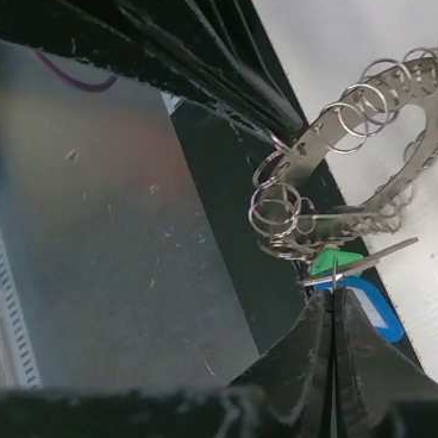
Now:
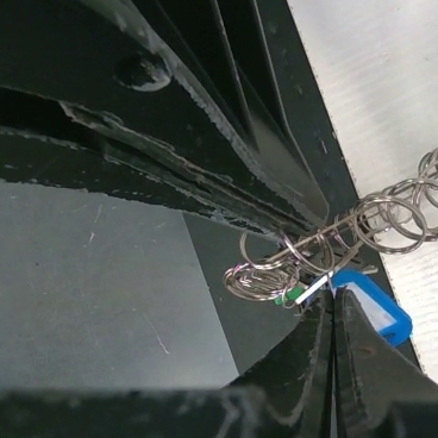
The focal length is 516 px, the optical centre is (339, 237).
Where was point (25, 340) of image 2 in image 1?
[100, 383]
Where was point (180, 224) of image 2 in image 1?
[219, 261]
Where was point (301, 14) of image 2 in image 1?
[298, 85]
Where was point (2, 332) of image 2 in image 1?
[83, 379]
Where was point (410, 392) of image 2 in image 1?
on the gripper
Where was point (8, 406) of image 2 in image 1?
on the gripper
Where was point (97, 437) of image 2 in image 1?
on the gripper
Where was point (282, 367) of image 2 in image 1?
on the gripper
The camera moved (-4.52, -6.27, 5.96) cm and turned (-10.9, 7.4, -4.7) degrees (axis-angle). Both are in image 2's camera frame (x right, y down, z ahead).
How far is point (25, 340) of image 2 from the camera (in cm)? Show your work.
Same point in image 1: (100, 383)
Lens distortion: small
Corrected for the turn = (100, 383) rotated by (10.9, -7.4, 4.7) degrees = (15, 265)
Parallax in y = 265 - 340 = -75 px
Pixels from centre = 265 - 237 = 28 px
Depth = (focal length * move down - pixels from centre * move ahead) / parallax = (516 * (-6.27) - 28 * 5.96) / (-75) = (-3235.32 - 166.88) / (-75) = -3402.2 / (-75) = 45.4 cm
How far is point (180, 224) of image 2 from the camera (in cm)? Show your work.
Same point in image 1: (219, 261)
Lens distortion: small
Corrected for the turn = (219, 261) rotated by (10.9, -7.4, 4.7) degrees = (147, 148)
Parallax in y = 148 - 224 = -76 px
Pixels from centre = 148 - 237 = -89 px
Depth = (focal length * move down - pixels from centre * move ahead) / parallax = (516 * (-6.27) - (-89) * 5.96) / (-76) = (-3235.32 - (-530.44)) / (-76) = -2704.88 / (-76) = 35.6 cm
